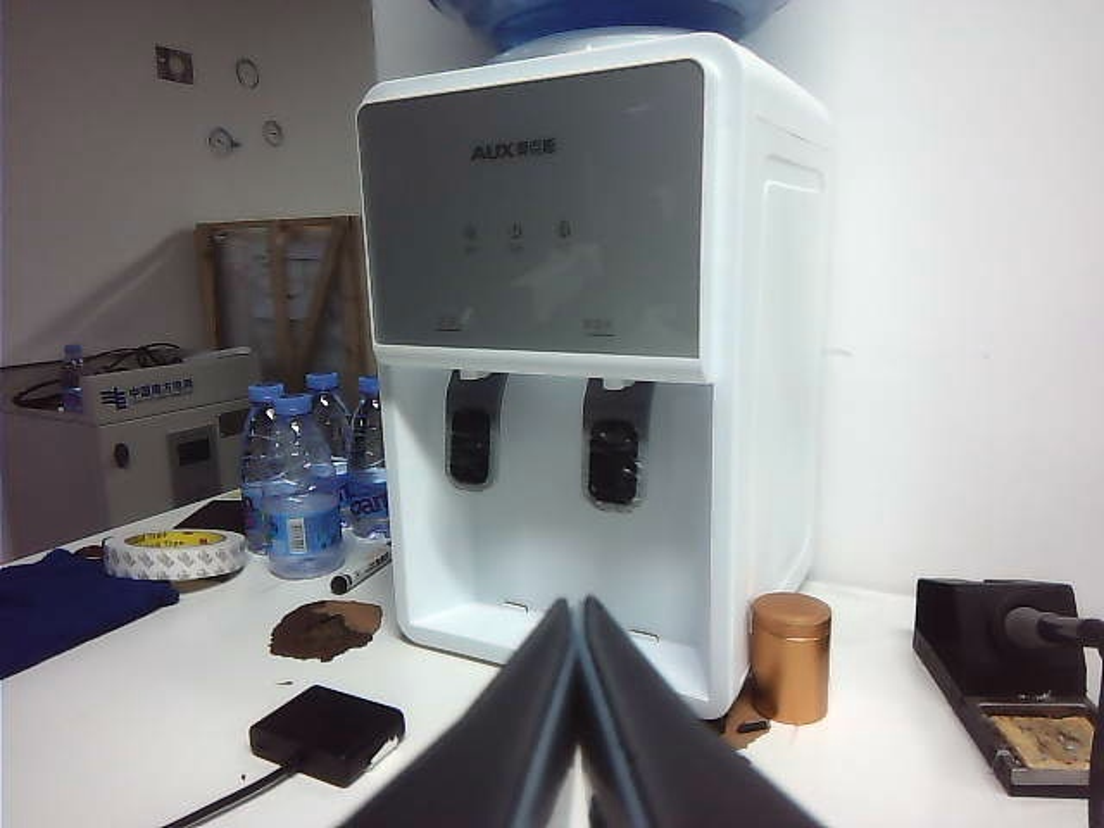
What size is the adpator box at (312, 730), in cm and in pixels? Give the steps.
Real size ≈ 7.4 cm
Edges: (266, 717), (387, 753)
Apparent size = sqrt((387 - 266)^2 + (753 - 717)^2) = 126 px
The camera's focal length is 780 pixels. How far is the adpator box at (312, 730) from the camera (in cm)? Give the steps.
Distance from the camera = focal length * real size / apparent size = 780 * 7.4 / 126 = 45.8 cm
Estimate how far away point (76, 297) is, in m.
2.04
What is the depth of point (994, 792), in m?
0.41
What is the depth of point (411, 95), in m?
0.47
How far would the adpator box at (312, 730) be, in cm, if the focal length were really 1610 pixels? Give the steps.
Distance from the camera = focal length * real size / apparent size = 1610 * 7.4 / 126 = 94.6 cm
